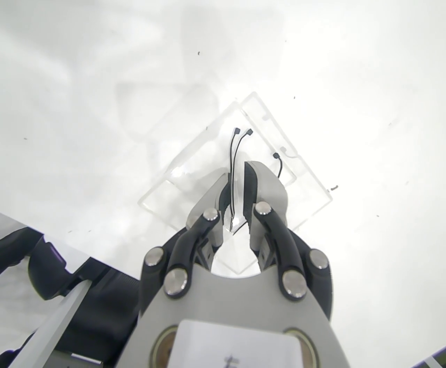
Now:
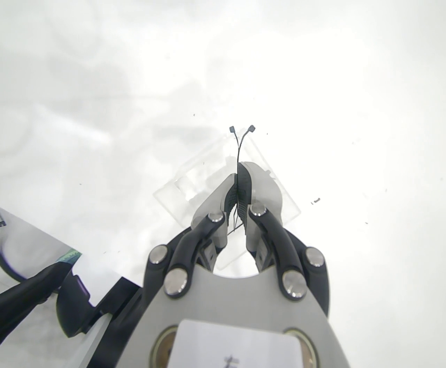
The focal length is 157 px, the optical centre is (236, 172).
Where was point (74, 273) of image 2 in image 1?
[46, 240]
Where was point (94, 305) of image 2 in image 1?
[71, 272]
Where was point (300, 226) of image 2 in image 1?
[310, 215]
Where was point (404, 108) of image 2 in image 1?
out of view
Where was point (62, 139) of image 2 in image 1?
out of view
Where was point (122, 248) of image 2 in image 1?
[93, 230]
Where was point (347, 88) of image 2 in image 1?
[405, 48]
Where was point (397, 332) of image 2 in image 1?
[374, 313]
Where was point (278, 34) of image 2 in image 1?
out of view
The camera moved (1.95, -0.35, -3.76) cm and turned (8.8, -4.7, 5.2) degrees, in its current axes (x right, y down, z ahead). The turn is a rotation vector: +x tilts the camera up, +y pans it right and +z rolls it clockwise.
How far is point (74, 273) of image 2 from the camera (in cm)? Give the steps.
Match in image 1: (46, 240)
Lens distortion: small
With the camera's turn undone = (46, 240) rotated by (-8.8, 4.7, -5.2) degrees = (68, 280)
Shift in y = 280 - 273 = 7 px, too small to triangulate
Depth by eye ≈ 50.7 cm
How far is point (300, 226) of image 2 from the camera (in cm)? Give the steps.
Match in image 1: (310, 215)
Lens distortion: small
With the camera's turn undone = (310, 215) rotated by (-8.8, 4.7, -5.2) degrees = (336, 237)
Shift in x = 336 - 300 = 36 px
Pixels from centre = 336 - 236 = 100 px
Depth = (focal length × move right - pixels from centre × move ahead) / shift = (157 × 1.95 - 100 × (-3.76)) / 36 = (306.15 - (-376)) / 36 = 682.15 / 36 = 18.9 cm
